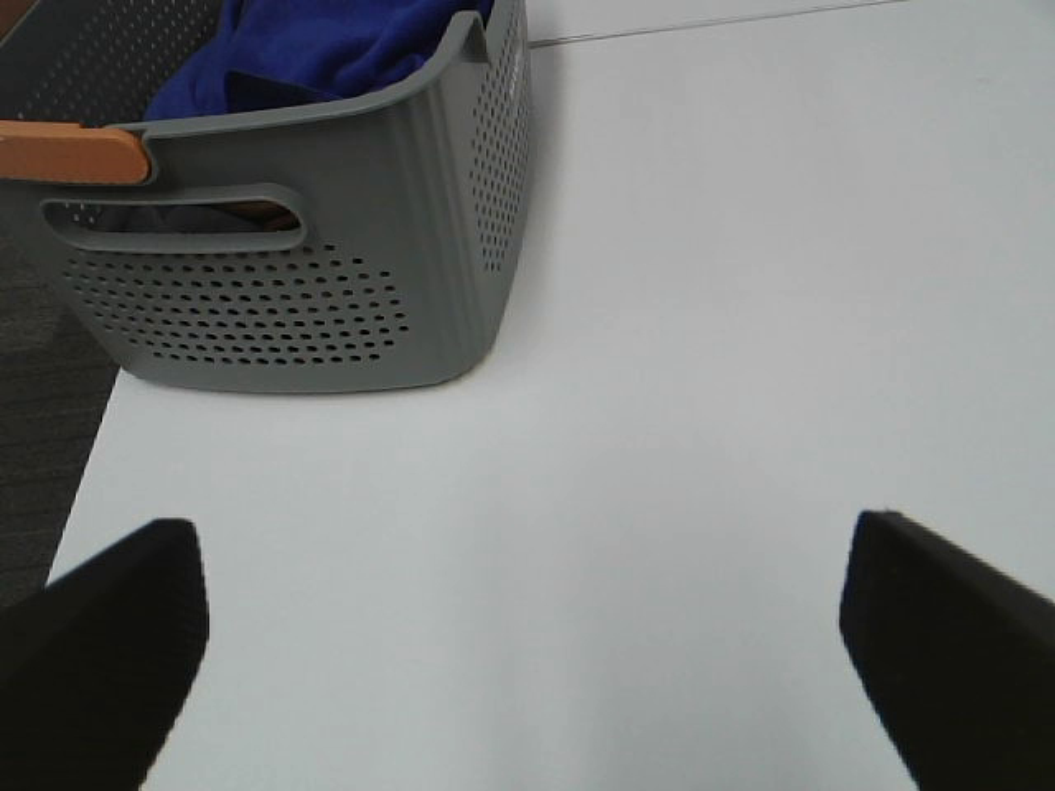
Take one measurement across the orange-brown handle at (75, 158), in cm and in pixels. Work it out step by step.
True span ≈ 2.4 cm
Edges: (75, 182), (77, 123)
Apparent span = √((77 − 75)² + (182 − 123)²) = 59 px
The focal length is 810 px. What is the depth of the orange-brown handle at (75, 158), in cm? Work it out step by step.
Depth = focal length × true span / apparent span = 810 × 2.4 / 59 = 32.9 cm
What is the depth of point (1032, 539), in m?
0.369
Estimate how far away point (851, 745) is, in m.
0.323
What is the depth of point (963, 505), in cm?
38.4
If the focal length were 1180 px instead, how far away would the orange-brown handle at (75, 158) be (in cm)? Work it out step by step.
Depth = focal length × true span / apparent span = 1180 × 2.4 / 59 = 48.0 cm
